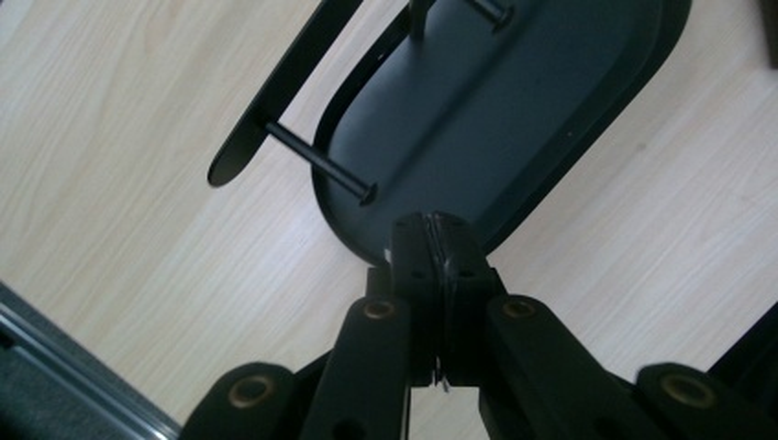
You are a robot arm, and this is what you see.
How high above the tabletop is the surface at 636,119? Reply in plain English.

Relative to the tabletop, the height of the surface at 636,119 is 0.0 inches.

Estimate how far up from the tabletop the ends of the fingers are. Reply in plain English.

The tool tip's height over the tabletop is 7.4 inches.

